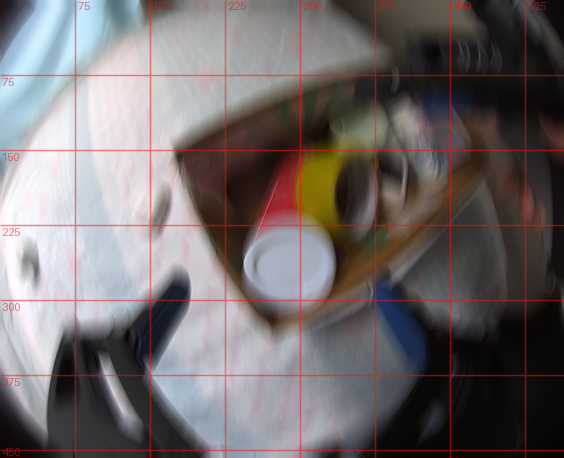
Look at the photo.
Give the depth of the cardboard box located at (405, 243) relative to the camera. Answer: 15.6 centimeters
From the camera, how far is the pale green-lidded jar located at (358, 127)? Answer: 21.6 centimeters
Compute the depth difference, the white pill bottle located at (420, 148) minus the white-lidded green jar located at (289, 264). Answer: 4.8 centimeters
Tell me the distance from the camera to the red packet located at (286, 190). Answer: 21.0 centimeters
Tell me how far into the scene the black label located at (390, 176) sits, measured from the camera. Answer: 23.6 centimeters
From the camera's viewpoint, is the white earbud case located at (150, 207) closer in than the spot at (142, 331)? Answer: nope
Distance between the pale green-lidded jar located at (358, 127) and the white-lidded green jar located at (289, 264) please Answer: 16.8 centimeters
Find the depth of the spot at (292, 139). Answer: 24.4 centimeters
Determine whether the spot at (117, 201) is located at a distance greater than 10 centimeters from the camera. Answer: yep
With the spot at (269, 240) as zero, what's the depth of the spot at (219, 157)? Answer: 4.9 centimeters
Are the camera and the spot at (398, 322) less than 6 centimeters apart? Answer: nope
